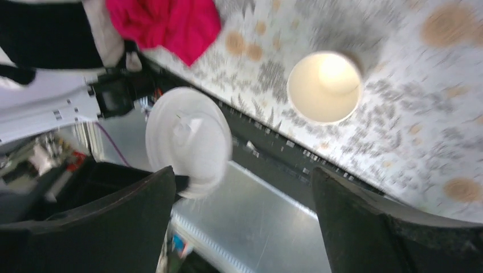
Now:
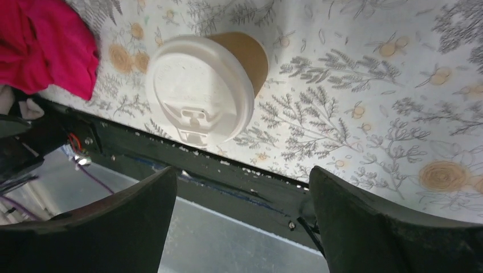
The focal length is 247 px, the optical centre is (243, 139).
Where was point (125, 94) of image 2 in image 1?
[224, 71]
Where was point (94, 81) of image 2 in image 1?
[201, 54]
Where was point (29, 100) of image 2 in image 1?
[134, 53]
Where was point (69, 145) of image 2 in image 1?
[146, 98]
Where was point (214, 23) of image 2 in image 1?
[327, 41]
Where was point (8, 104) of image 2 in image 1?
[119, 54]
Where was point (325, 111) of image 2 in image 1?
[389, 123]
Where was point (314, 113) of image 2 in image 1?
[380, 123]
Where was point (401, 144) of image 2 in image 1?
[438, 160]
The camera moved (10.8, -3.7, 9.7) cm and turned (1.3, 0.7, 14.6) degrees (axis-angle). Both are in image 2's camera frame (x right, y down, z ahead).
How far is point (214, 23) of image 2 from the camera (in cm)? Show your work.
Same point in image 1: (327, 41)
Lens distortion: small
With the camera's turn undone = (327, 41) rotated by (-1.3, -0.7, -14.6) degrees = (297, 30)
Disparity in x = 297 - 214 = 83 px
Pixels from centre = 297 - 243 = 54 px
Depth = (focal length * move right - pixels from centre * move ahead) / disparity = (247 * 10.8 - 54 * 9.7) / 83 = (2667.6 - 523.8) / 83 = 2143.8 / 83 = 25.8 cm
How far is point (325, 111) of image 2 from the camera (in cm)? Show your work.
Same point in image 1: (389, 123)
Lens distortion: small
With the camera's turn undone = (389, 123) rotated by (-1.3, -0.7, -14.6) degrees = (377, 93)
Disparity in x = 377 - 325 = 52 px
Pixels from centre = 377 - 243 = 134 px
Depth = (focal length * move right - pixels from centre * move ahead) / disparity = (247 * 10.8 - 134 * 9.7) / 52 = (2667.6 - 1299.8) / 52 = 1367.8 / 52 = 26.3 cm
